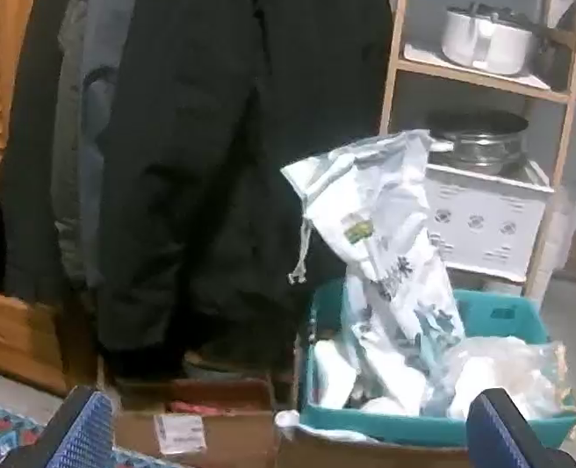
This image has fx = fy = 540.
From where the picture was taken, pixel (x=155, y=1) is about 58.4 cm away.
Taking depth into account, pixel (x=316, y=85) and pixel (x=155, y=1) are 22.9 cm apart.
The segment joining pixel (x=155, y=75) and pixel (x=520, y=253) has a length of 60.8 cm.
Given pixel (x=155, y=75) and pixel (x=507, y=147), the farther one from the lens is pixel (x=507, y=147).
